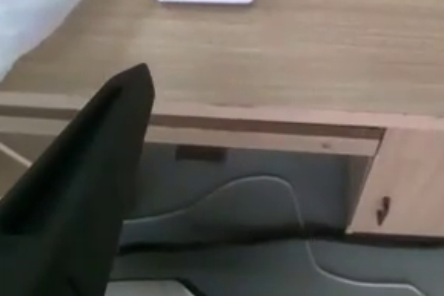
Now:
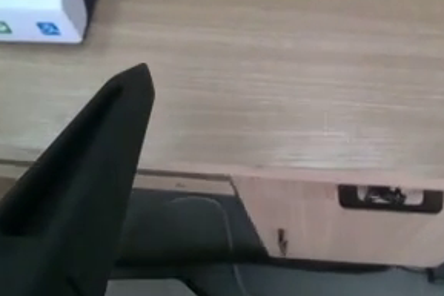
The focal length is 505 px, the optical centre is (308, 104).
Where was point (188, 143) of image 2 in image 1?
[369, 96]
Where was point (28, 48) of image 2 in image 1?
[197, 8]
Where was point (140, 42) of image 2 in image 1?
[306, 2]
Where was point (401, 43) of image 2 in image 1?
out of view
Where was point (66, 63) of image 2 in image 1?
[237, 22]
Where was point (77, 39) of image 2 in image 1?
out of view
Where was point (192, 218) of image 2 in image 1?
[264, 197]
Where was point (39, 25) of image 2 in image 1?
out of view
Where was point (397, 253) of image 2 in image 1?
out of view
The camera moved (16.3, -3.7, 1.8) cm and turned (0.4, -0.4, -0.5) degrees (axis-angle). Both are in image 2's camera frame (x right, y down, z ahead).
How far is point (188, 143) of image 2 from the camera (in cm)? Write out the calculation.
Match in image 1: (369, 96)
Lens distortion: small
Without the rotation = (369, 96) rotated by (-0.4, 0.4, 0.5) degrees = (373, 100)
Parallax in x = 373 - 188 = 185 px
Pixels from centre = 373 - 308 = 65 px
Depth = (focal length * move right - pixels from centre * move ahead) / parallax = (505 * 16.3 - 65 * 1.8) / 185 = (8231.5 - 117) / 185 = 8114.5 / 185 = 43.9 cm
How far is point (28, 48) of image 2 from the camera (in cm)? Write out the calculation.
Match in image 1: (197, 8)
Lens distortion: small
Without the rotation = (197, 8) rotated by (-0.4, 0.4, 0.5) degrees = (202, 11)
Parallax in x = 202 - 28 = 174 px
Pixels from centre = 202 - 308 = -106 px
Depth = (focal length * move right - pixels from centre * move ahead) / parallax = (505 * 16.3 - (-106) * 1.8) / 174 = (8231.5 - (-190.8)) / 174 = 8422.3 / 174 = 48.4 cm
